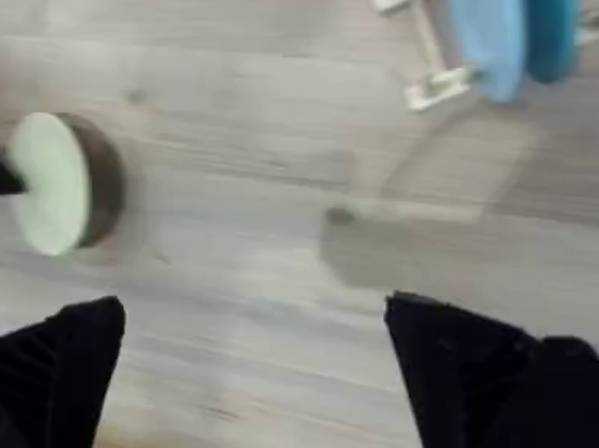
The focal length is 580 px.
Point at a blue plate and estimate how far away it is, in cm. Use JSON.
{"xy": [555, 46], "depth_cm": 28.5}
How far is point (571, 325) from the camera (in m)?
0.40
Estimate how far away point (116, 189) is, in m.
0.48
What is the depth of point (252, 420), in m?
0.49
